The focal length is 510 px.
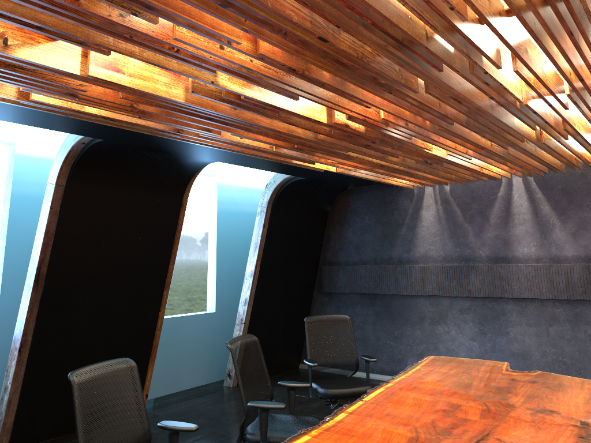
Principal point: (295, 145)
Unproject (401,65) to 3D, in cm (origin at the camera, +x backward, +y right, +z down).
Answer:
(-287, 60, -45)

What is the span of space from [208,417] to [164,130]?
394cm

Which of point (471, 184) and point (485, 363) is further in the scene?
point (471, 184)

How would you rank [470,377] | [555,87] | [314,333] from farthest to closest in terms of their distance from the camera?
[314,333], [470,377], [555,87]

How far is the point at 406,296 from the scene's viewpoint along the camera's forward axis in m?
7.87

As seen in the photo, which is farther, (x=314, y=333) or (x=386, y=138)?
(x=314, y=333)

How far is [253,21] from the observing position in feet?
7.59

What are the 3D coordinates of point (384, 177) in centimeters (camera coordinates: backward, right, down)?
(-693, 122, 44)

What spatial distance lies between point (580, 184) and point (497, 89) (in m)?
4.21

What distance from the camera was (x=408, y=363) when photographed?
302 inches

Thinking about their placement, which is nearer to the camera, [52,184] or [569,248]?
[52,184]

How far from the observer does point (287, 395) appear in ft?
14.3

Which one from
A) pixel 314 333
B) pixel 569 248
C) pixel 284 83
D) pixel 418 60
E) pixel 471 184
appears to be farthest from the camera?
pixel 471 184

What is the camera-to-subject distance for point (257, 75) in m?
3.02

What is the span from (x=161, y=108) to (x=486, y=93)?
7.33 feet

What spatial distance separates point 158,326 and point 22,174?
2.51m

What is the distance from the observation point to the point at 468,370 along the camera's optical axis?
4.71 metres

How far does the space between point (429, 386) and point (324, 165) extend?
9.08 ft

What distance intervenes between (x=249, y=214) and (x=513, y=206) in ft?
14.5

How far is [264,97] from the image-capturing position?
137 inches

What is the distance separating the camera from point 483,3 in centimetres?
231

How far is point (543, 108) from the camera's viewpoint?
4076 mm

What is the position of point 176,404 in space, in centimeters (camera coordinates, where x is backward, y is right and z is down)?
(-672, -157, 344)
